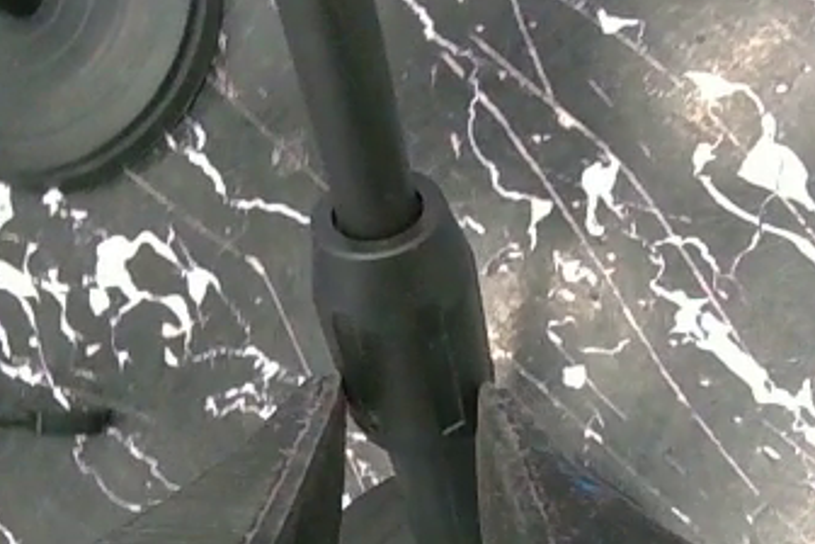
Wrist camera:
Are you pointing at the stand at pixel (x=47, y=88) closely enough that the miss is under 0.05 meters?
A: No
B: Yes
A
